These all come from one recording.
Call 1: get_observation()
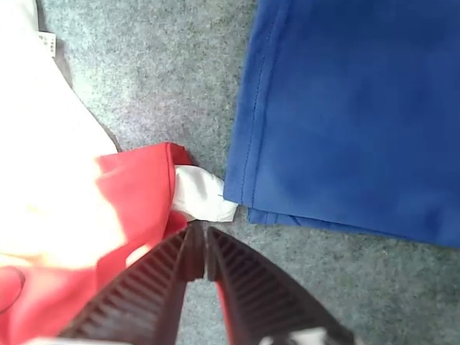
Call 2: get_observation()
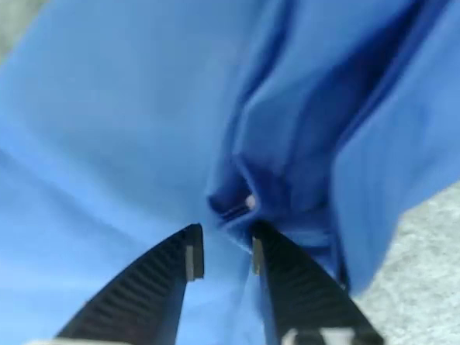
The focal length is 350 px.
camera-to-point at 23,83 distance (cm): 9.9
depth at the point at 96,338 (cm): 8.0
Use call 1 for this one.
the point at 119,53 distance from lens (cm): 21.6
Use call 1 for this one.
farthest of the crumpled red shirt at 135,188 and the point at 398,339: point at 398,339
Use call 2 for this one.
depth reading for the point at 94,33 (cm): 9.4
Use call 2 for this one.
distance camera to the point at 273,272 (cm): 10.4
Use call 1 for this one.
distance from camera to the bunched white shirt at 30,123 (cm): 22.8
